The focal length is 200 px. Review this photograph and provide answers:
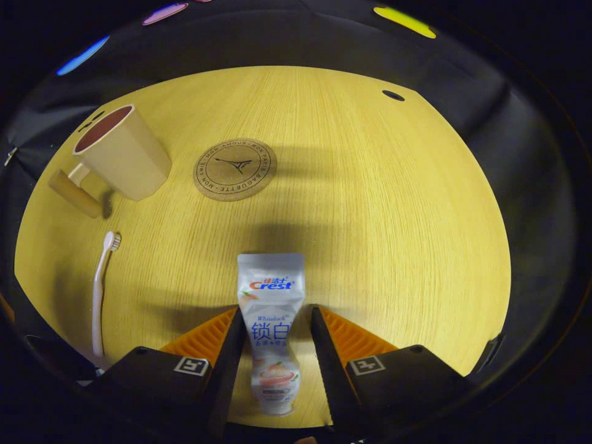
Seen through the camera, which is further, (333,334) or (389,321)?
(389,321)

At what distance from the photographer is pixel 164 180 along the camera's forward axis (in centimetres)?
17.8

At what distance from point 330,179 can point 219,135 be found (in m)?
0.151

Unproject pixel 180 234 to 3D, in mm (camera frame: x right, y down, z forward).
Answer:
(-107, 13, 161)

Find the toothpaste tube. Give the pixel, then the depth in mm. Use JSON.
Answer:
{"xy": [270, 308], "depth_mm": 119}

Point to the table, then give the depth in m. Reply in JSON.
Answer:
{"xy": [369, 216], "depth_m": 0.182}

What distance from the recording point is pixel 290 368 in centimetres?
10.3

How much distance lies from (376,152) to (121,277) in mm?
334

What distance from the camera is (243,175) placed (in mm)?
187

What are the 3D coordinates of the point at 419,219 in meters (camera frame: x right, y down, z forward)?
(0.134, -0.004, 0.185)

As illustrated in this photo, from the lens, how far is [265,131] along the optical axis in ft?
0.727

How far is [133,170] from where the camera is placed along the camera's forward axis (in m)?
0.129

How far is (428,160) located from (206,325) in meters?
0.331

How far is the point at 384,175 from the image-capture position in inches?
8.05

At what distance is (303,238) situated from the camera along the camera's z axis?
0.553ft

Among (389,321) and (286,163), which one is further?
(286,163)

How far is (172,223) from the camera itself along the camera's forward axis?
0.165 m

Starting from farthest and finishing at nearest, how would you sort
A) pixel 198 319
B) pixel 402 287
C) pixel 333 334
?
pixel 402 287 → pixel 198 319 → pixel 333 334

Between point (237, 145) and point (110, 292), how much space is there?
0.239m
